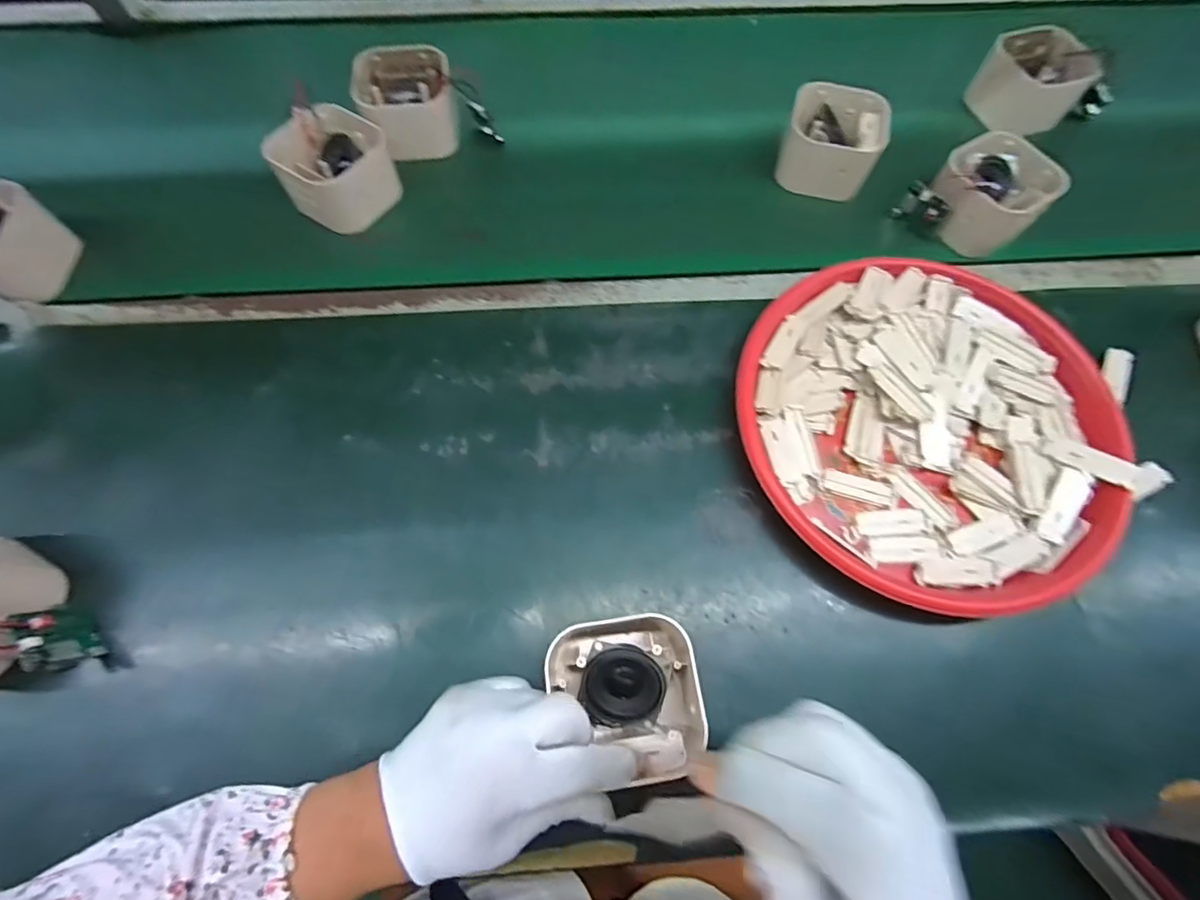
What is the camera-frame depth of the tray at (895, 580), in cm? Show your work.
Edge pixels: (739, 437), (1132, 437)
Actual size across the view: about 31.5 cm
Apparent size = 1132 - 739 = 393 px
Focal length: about 530 px
Depth = focal length * actual size / apparent size = 530 * 31.5 / 393 = 42.5 cm
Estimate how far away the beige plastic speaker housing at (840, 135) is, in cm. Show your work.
Edge pixels: (848, 85), (821, 199)
Actual size across the view: about 11.7 cm
Apparent size = sqrt((848 - 821)^2 + (199 - 85)^2) = 117 px
Depth = focal length * actual size / apparent size = 530 * 11.7 / 117 = 53.0 cm
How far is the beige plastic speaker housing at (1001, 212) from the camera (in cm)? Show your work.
Edge pixels: (937, 238), (1036, 146)
Actual size across the view: about 12.9 cm
Apparent size = sqrt((1036 - 937)^2 + (238 - 146)^2) = 135 px
Depth = focal length * actual size / apparent size = 530 * 12.9 / 135 = 50.6 cm
